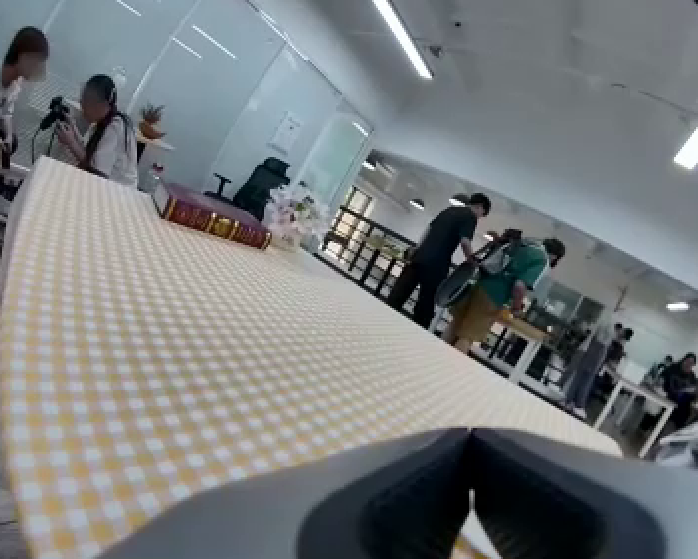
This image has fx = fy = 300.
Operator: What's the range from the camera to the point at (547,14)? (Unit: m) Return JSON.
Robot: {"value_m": 1.96}
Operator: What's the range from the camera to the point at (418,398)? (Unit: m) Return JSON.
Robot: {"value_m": 0.42}
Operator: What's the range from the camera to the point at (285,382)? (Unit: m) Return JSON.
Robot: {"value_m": 0.34}
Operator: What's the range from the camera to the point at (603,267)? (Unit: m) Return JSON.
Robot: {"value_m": 3.20}
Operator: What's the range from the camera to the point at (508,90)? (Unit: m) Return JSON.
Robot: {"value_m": 3.42}
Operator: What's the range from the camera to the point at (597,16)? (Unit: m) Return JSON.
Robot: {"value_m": 1.57}
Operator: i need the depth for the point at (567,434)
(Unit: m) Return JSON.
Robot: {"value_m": 0.46}
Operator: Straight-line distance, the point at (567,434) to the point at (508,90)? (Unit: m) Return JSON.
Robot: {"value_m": 4.58}
